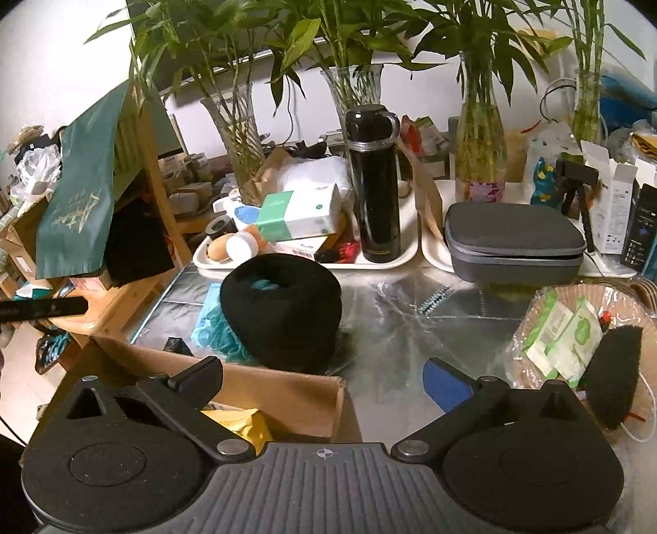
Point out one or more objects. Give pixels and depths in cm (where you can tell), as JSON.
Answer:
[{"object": "open cardboard box", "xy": [288, 390], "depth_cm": 18.9}, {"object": "black flask", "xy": [374, 185], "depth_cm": 40.6}, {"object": "wooden chair", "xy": [124, 291], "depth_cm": 64.6}, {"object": "tissue box", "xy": [300, 213], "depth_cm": 48.4}, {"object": "black ring-shaped cushion", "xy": [283, 308]}, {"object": "white tray", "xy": [406, 247], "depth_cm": 49.9}]

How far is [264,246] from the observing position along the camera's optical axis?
54.7 cm

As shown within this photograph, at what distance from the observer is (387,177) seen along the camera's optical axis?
0.40m

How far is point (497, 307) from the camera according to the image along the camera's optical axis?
382 millimetres

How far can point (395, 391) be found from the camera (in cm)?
33.2

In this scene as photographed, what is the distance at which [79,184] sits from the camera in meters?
0.66

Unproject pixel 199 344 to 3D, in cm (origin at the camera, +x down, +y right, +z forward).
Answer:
(8.9, -19.1, 43.6)

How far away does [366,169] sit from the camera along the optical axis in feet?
1.28

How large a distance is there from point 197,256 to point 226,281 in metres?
0.29

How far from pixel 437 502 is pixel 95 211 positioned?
0.85 m

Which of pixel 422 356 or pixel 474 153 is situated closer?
pixel 422 356

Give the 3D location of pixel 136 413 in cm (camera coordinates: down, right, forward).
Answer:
(3.7, -5.5, 7.2)

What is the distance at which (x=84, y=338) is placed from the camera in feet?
2.65

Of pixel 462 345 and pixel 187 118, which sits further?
pixel 187 118

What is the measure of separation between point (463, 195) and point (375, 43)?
32.5cm

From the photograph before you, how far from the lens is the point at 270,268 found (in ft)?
1.20

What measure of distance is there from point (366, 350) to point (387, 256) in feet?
0.55

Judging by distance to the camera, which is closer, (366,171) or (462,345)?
(462,345)
